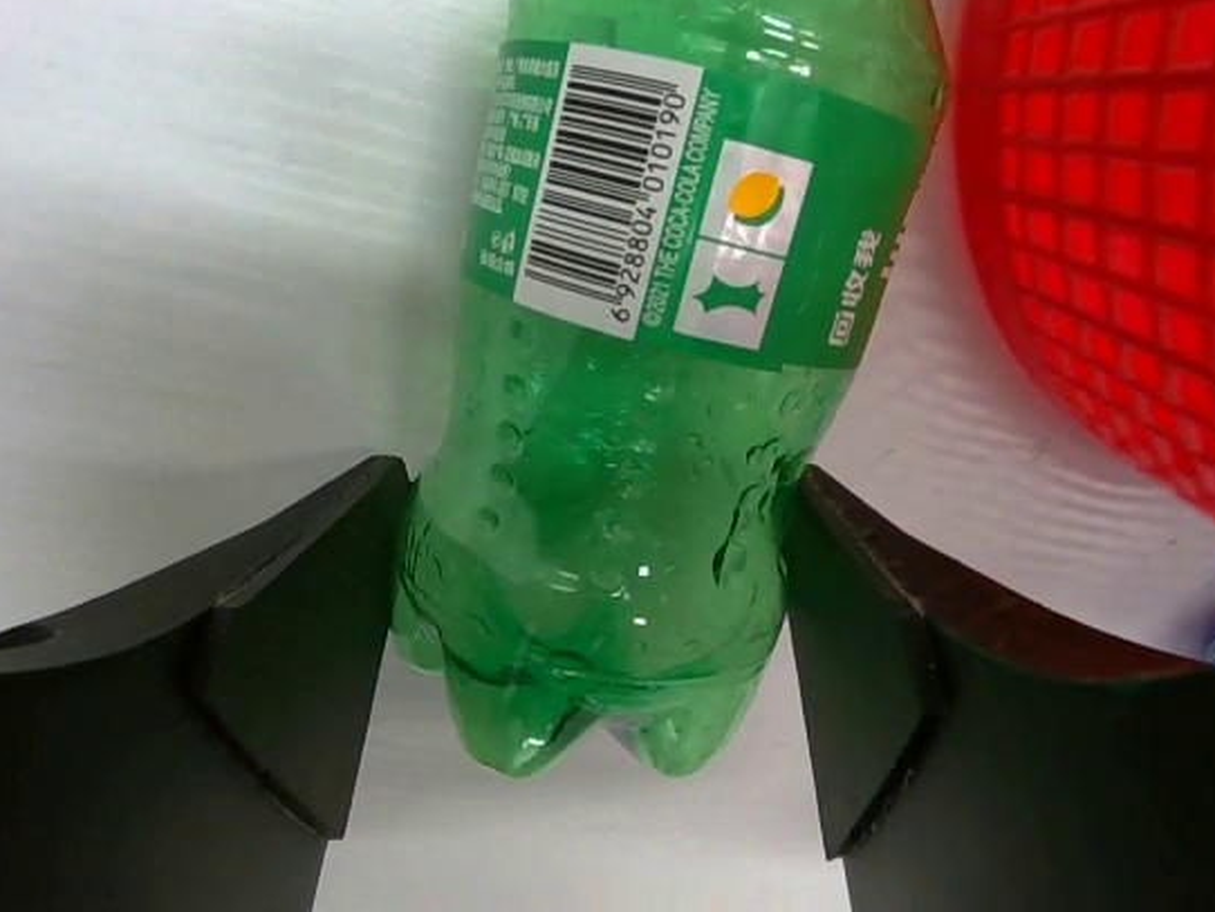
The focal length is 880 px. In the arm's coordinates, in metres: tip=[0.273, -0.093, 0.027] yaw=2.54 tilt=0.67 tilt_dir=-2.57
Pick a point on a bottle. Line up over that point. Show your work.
Bottle: at (720, 84)
Going straight down, the gripper lands at: (590, 481)
Gap right in the image ≈ 0.006 m
Gap up in the image ≈ 0.062 m
Image right, in the arm's axes = (cos(yaw), sin(yaw)) = (cos(2.54), sin(2.54)) = (-0.824, 0.566)
Image up, in the arm's axes = (-sin(yaw), cos(yaw)) = (-0.566, -0.824)
Move = gap right * image right + gap up * image up = 0.006 * (-0.824, 0.566) + 0.062 * (-0.566, -0.824) = (-0.040, -0.048) m
Target = tip + move = (0.273, -0.093) + (-0.040, -0.048) = (0.233, -0.141) m
Distance to move = sqrt((-0.040)^2 + (-0.048)^2) = 0.062 m
Lined up before the move (within 0.02 m)? 0.062 >= 0.02, so no
